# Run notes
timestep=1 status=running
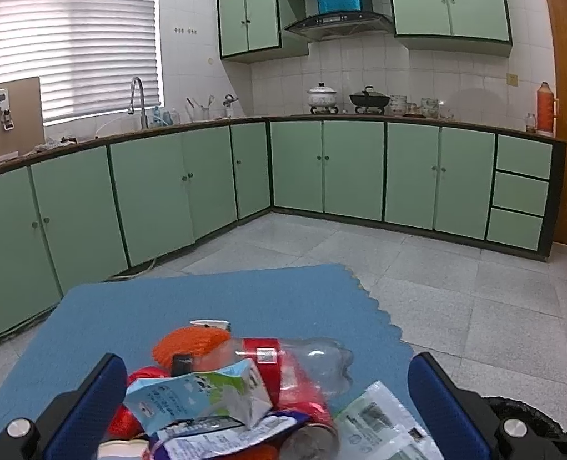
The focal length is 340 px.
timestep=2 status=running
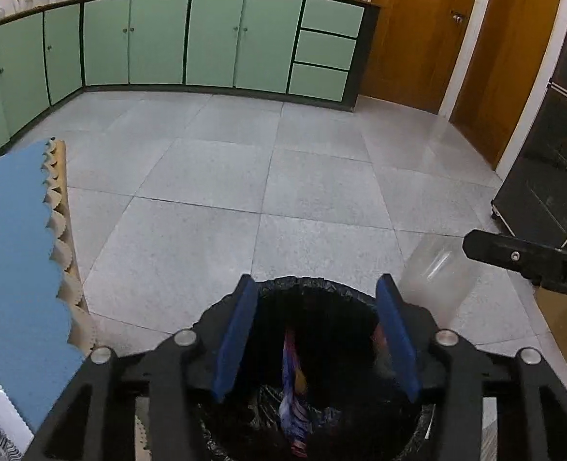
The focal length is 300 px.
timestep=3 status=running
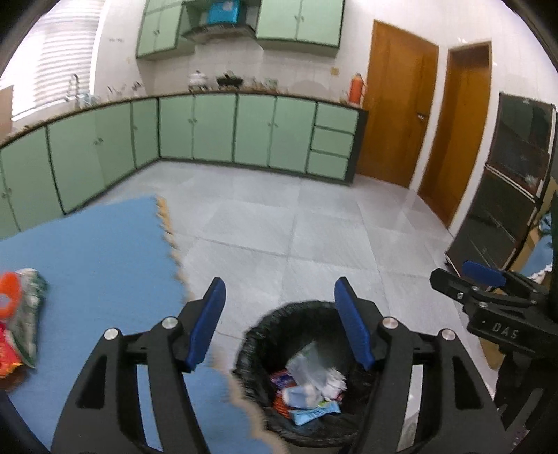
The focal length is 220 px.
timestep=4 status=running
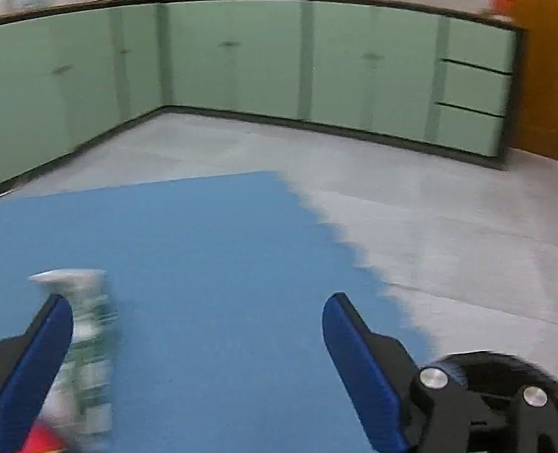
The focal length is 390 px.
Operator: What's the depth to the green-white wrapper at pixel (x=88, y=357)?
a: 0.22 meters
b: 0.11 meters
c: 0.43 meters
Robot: a
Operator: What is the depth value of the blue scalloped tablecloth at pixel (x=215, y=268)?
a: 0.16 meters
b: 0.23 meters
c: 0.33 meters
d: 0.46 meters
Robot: c
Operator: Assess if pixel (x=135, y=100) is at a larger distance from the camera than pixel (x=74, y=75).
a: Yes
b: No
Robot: a
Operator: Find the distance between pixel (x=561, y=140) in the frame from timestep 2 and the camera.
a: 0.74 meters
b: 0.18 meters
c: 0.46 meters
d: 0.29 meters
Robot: a
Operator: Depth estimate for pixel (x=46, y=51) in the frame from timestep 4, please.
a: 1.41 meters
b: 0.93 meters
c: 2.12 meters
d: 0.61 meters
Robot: a
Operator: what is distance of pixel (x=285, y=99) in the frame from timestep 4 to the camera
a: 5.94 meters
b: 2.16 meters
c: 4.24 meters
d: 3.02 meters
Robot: b
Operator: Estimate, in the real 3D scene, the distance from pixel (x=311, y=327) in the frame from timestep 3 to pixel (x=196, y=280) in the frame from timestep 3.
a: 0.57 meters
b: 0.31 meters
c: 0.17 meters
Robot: a
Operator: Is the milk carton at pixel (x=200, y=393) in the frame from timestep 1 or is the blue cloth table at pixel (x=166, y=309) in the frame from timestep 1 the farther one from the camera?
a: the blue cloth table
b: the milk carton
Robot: a
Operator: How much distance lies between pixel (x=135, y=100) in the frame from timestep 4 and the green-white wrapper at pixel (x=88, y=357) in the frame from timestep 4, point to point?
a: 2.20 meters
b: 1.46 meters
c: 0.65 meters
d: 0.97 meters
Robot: a
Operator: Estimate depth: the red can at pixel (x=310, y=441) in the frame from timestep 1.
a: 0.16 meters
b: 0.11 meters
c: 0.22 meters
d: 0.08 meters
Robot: c
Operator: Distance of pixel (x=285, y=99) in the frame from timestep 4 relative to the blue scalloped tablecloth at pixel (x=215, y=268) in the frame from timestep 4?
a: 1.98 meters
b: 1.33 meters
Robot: a
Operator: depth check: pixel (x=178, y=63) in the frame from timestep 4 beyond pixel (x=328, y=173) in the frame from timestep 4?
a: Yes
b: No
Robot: a
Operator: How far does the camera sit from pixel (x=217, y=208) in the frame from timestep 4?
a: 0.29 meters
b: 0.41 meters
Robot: b
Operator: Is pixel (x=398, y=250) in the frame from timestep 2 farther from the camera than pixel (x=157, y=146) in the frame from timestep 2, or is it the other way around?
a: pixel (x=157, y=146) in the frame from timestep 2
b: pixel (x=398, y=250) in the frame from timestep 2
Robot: a
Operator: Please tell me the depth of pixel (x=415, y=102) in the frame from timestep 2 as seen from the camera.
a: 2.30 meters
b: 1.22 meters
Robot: a
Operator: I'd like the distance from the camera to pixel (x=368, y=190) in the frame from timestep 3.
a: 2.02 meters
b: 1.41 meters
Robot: a
